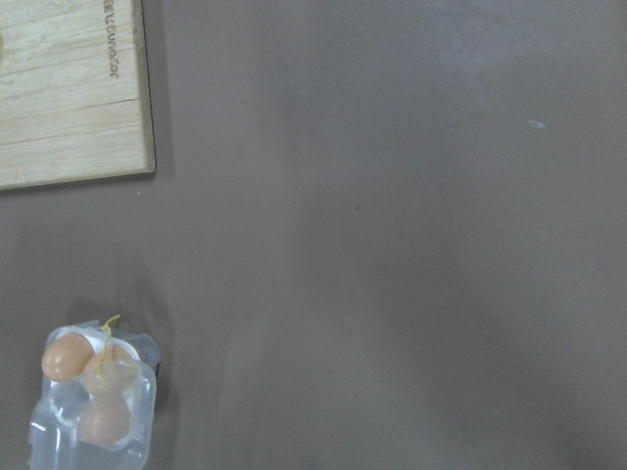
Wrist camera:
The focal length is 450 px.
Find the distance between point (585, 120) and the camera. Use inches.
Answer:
12.5 in
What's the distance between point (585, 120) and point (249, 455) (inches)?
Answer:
15.2 in
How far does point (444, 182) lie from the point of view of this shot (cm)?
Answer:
34.8 cm
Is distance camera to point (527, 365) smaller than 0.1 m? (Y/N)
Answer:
N
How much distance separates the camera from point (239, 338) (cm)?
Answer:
40.6 cm
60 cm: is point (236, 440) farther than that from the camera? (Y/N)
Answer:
N
